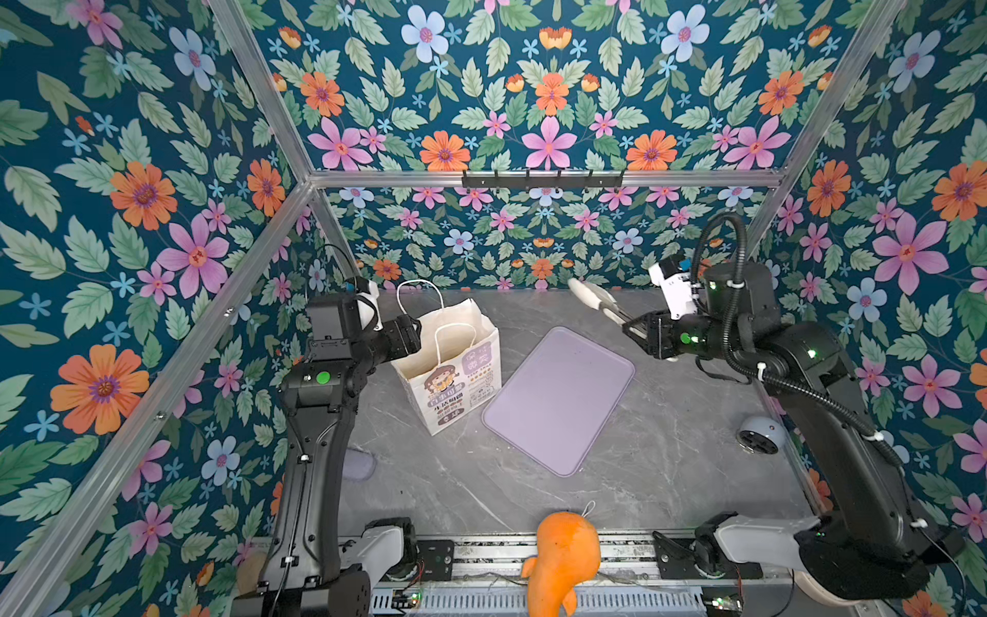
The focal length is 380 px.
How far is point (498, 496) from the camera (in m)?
0.845
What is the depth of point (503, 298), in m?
1.217
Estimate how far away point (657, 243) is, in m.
1.143
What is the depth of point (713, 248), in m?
1.140
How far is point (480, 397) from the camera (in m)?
0.954
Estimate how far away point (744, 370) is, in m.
0.446
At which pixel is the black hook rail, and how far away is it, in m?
(497, 181), 0.936 m
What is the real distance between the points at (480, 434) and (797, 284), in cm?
87.0
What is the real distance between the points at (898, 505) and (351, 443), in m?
0.965
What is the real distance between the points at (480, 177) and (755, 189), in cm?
71.4
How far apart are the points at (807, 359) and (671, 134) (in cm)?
68.4
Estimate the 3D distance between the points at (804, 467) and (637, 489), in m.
0.436
